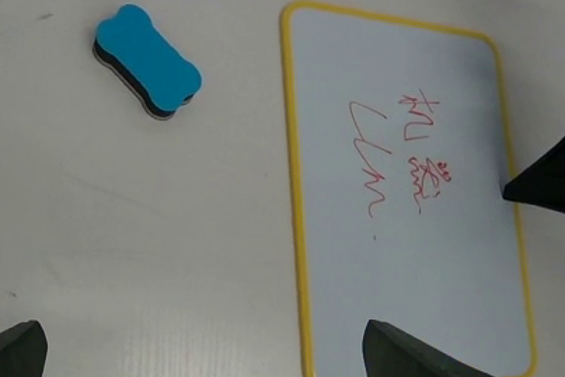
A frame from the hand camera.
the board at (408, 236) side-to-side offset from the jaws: 0.155 m right
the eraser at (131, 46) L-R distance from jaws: 0.048 m left
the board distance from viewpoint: 0.420 m
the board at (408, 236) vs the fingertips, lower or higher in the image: higher
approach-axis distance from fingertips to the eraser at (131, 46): 0.253 m
